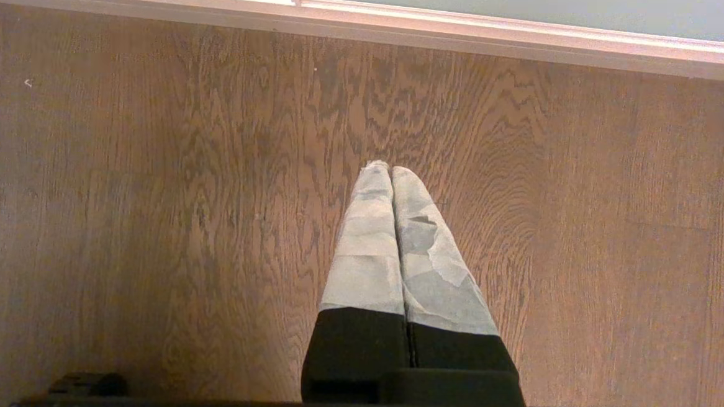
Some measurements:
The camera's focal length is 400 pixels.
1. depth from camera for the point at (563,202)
58.3cm
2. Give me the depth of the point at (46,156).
54.2cm
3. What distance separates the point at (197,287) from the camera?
55.9cm
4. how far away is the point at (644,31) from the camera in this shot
48.0cm
